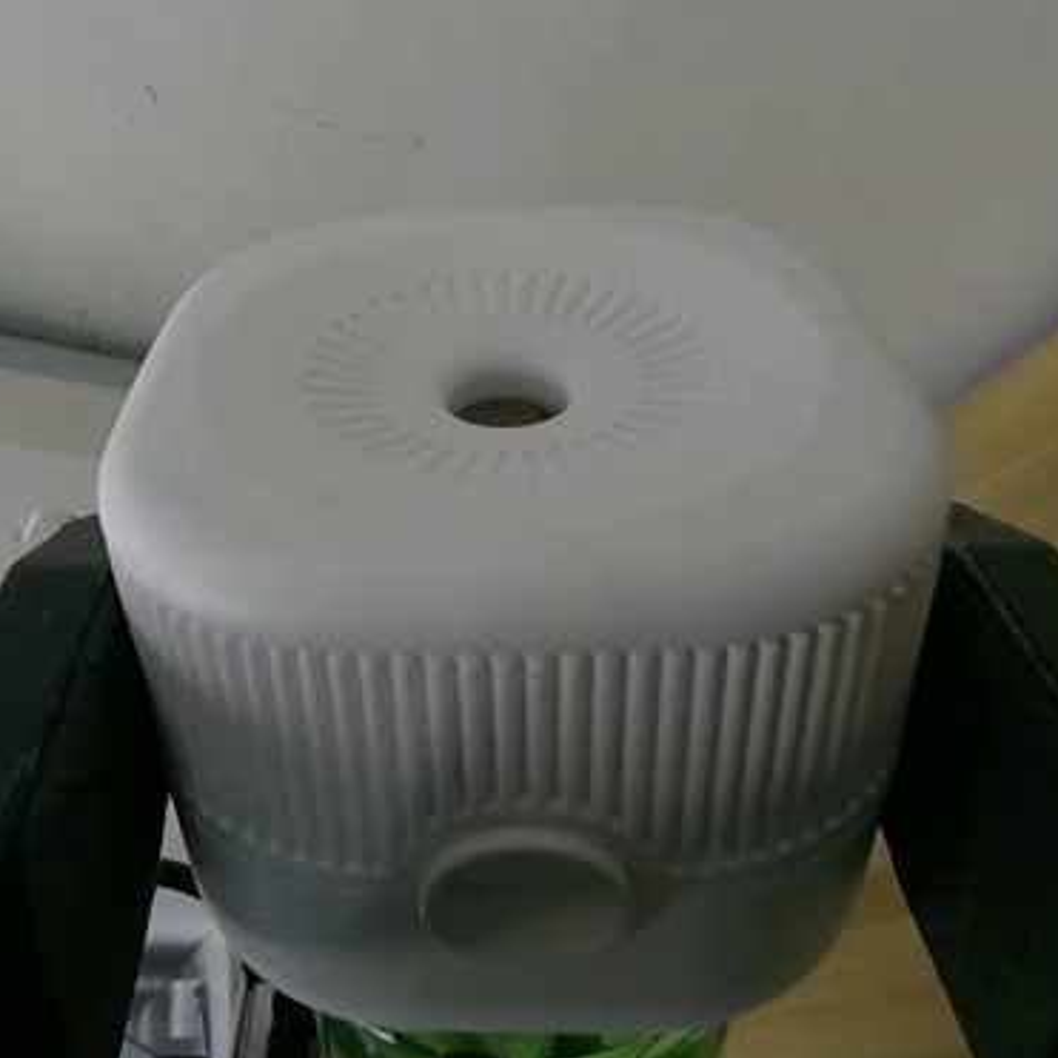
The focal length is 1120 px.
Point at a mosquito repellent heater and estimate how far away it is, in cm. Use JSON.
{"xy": [526, 526], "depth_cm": 6.4}
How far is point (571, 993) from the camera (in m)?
0.075
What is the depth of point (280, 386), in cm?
7.9
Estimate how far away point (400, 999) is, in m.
0.076
